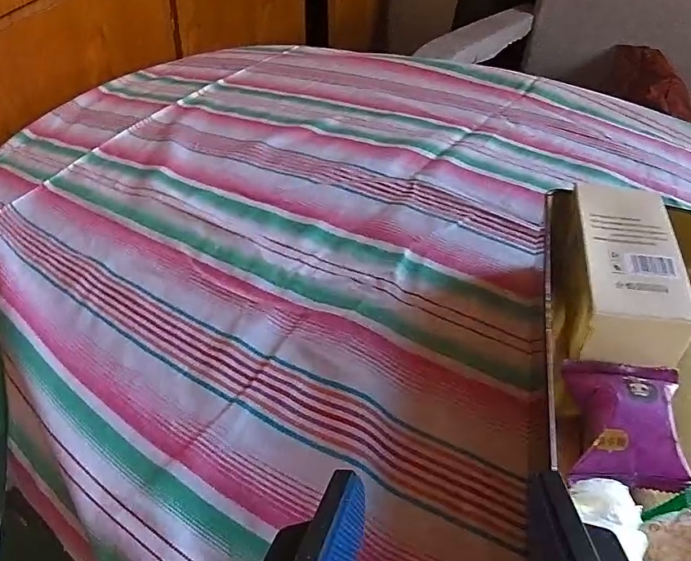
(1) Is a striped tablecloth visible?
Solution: yes
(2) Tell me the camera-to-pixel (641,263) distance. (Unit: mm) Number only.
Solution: 198
